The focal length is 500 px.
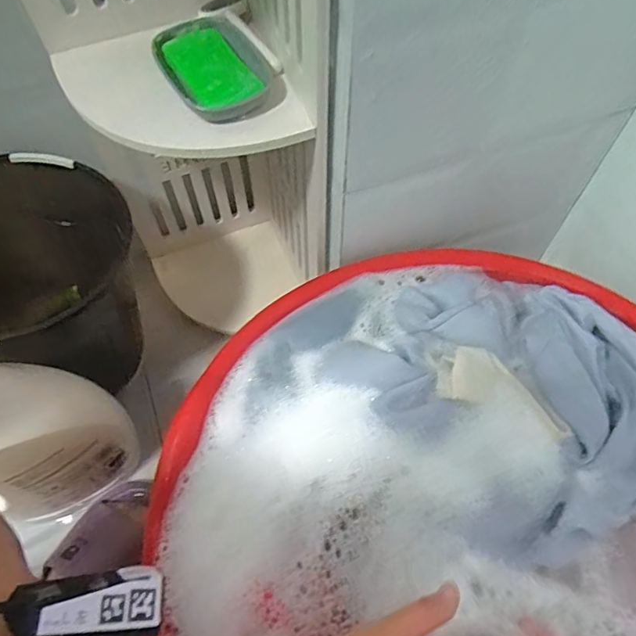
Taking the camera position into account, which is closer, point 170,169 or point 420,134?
point 420,134

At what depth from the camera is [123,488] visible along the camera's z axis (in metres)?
0.623

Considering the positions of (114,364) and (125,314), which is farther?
(114,364)

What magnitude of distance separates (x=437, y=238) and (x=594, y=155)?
0.200 m

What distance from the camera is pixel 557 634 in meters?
0.381

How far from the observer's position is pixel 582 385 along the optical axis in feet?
1.509

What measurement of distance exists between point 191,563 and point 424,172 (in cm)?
42.0

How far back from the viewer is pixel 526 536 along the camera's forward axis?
412 millimetres

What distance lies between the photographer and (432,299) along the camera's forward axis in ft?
1.780

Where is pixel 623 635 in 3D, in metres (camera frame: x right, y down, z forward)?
(0.239, 0.250, 0.387)

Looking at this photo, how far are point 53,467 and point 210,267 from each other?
418 mm

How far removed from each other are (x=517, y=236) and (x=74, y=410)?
584 millimetres

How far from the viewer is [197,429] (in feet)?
1.519

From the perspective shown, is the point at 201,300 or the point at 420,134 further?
the point at 201,300

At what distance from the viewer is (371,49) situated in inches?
14.39

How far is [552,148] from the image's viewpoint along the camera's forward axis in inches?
21.59

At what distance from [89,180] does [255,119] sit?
27.2cm

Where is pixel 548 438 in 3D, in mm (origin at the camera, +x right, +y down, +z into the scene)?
(208, 109, 451)

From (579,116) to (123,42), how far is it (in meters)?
0.463

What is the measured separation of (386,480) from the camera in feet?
1.464

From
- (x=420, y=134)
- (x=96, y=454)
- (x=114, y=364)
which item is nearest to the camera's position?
(x=420, y=134)

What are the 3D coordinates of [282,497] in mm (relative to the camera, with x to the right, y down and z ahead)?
(-31, 159, 435)

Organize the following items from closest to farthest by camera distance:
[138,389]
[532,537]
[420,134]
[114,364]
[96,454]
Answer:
[532,537], [420,134], [96,454], [114,364], [138,389]
